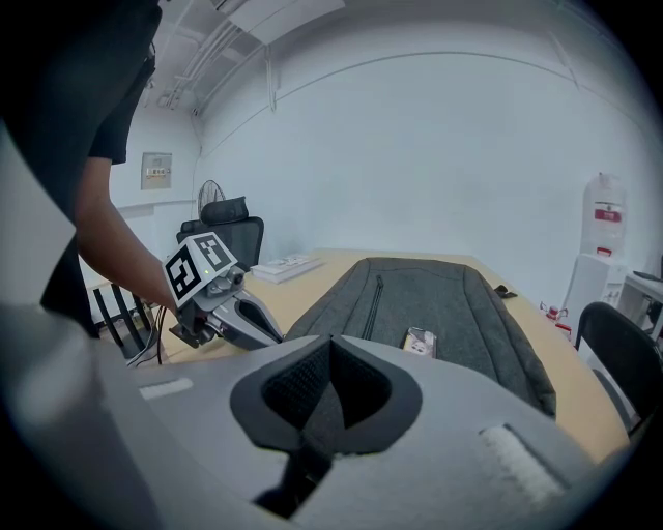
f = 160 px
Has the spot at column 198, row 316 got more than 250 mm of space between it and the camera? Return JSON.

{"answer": false}

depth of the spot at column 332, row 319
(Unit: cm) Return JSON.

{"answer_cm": 23.0}

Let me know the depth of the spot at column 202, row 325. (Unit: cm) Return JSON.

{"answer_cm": 17.2}

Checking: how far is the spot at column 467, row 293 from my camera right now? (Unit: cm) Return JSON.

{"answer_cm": 24.7}

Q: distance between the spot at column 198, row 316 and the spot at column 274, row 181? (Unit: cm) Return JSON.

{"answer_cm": 133.4}

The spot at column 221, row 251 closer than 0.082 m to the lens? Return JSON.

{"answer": false}

